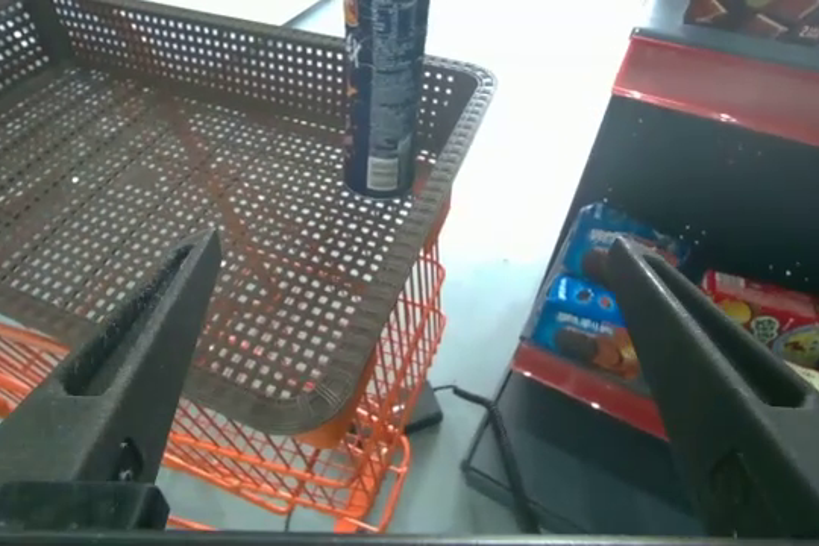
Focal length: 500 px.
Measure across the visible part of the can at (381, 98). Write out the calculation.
Actual size ≈ 5.2 cm
Endpoints: (348, 98), (419, 98)
Size in pixels = 419 - 348 = 71 px
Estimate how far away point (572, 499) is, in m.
0.914
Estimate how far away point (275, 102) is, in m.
0.516
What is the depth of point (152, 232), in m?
0.419
